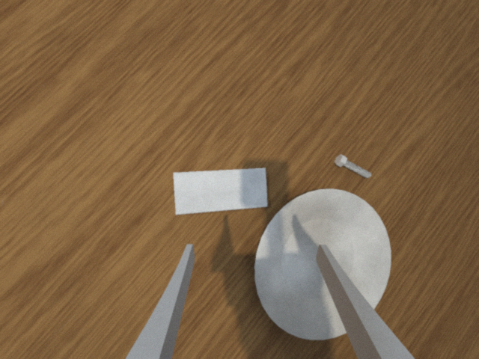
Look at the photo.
- Calculate the distance from the box at (219, 190) to the bolt at (350, 166). Report lengths in cm.
- 16.2 cm
- distance camera the bolt at (350, 166)
Report lengths in cm.
- 24.0 cm
- How far does point (232, 38) lie from the point of view of this shot in cm?
- 22.0 cm
- Judging from the image, how far is point (162, 112) from the plate at (297, 269) in cm?
- 23.0 cm
- Which one is deeper in the image, the plate at (297, 269) or point (447, 162)?
- Point (447, 162)
- How far does point (112, 76) sit from point (53, 324) in cm?
- 24.7 cm
- Give me the depth of the box at (219, 190). Report lengths in cm.
- 19.6 cm
